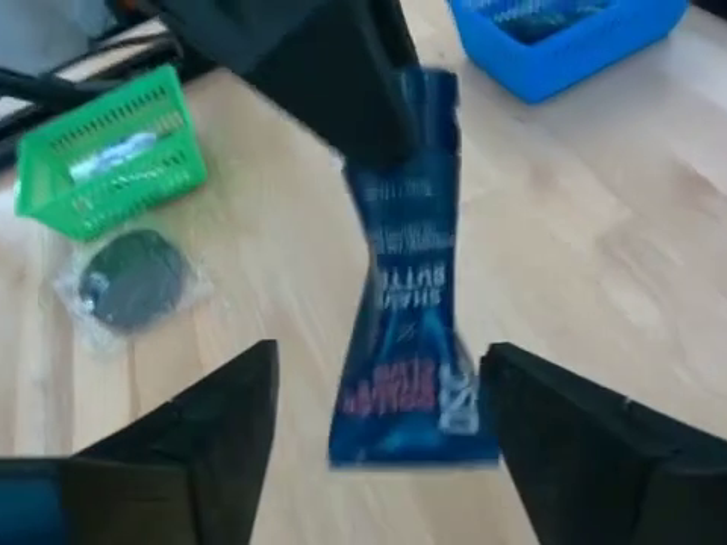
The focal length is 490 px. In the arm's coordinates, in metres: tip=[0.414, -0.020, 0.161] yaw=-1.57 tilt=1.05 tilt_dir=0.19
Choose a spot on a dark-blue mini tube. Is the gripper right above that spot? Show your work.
Dark-blue mini tube: at (406, 286)
Spot straight below the gripper: (387, 375)
Gap right in the picture: about 0.008 m
Gap up in the picture: about 0.016 m
Picture right, in the arm's axes = (cos(yaw), sin(yaw)) = (cos(-1.57), sin(-1.57)) = (0.001, -1.000)
Picture up, in the arm's axes = (-sin(yaw), cos(yaw)) = (1.000, 0.001)
Move = gap right * picture right + gap up * picture up = 0.008 * (0.001, -1.000) + 0.016 * (1.000, 0.001) = (0.016, -0.008) m
Target = tip + move = (0.414, -0.020) + (0.016, -0.008) = (0.430, -0.028) m
Distance to move = sqrt(0.016^2 + (-0.008)^2) = 0.018 m
Lined up (within 0.02 m)? 0.018 < 0.02, so yes
